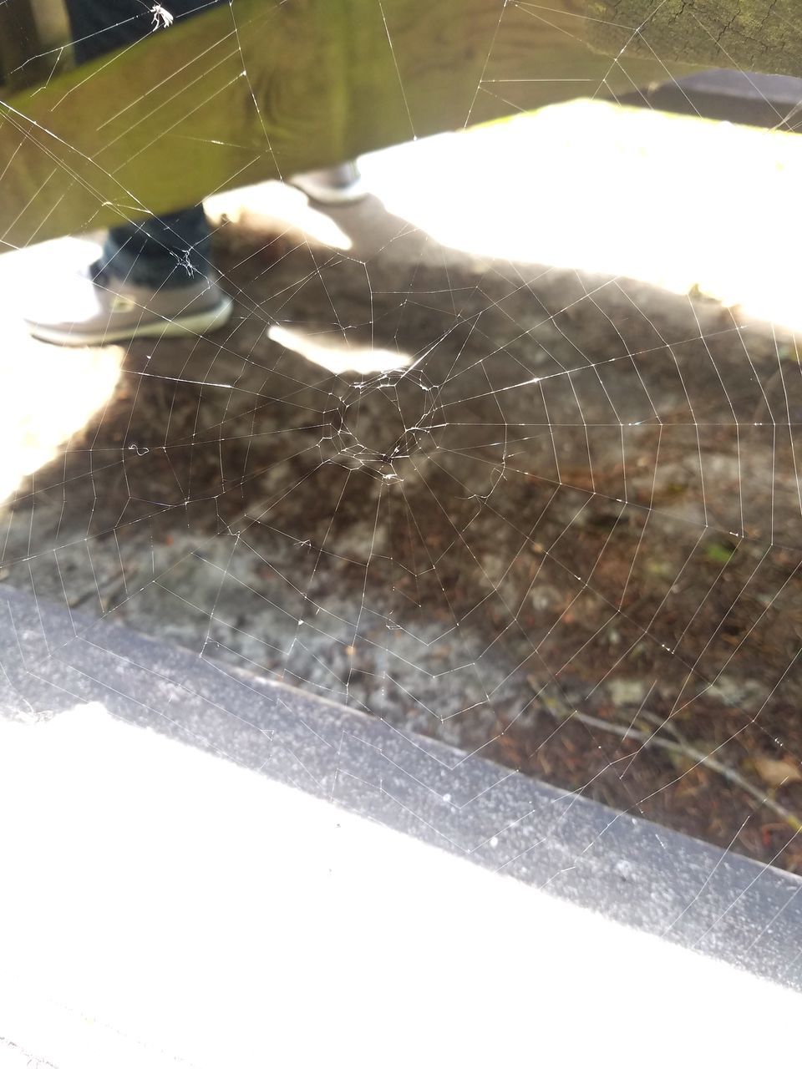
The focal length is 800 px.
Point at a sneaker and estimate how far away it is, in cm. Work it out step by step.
Pixel: (124, 309)
Endpoints: (26, 316), (231, 305)
Span in the image = √((231 − 26)² + (316 − 305)²) = 205 px
Physical span ≈ 27.3 cm
Depth = focal length × physical span ÷ span in the image = 800 × 27.3 ÷ 205 = 106.5 cm
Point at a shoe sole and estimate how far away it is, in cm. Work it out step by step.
Pixel: (144, 329)
Endpoints: (32, 336), (229, 316)
Span in the image = √((229 − 32)² + (336 − 316)²) = 198 px
Physical span ≈ 26.3 cm
Depth = focal length × physical span ÷ span in the image = 800 × 26.3 ÷ 198 = 106.3 cm
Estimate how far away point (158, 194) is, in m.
0.99
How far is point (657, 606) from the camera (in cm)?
101.0
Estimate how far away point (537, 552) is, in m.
1.04
